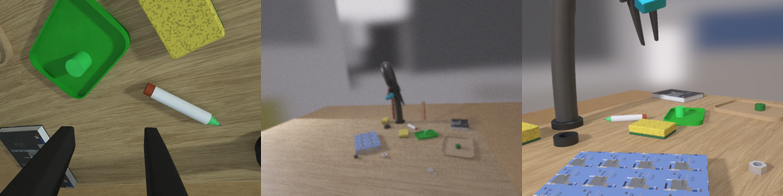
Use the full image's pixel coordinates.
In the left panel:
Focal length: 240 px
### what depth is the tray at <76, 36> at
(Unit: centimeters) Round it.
34 cm

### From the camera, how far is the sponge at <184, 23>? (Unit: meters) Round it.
0.27 m

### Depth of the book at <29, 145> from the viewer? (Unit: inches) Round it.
20 in

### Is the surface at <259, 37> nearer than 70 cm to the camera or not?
Yep

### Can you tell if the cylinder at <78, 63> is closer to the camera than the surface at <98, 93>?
Yep

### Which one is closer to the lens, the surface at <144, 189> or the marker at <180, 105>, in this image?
The marker at <180, 105>

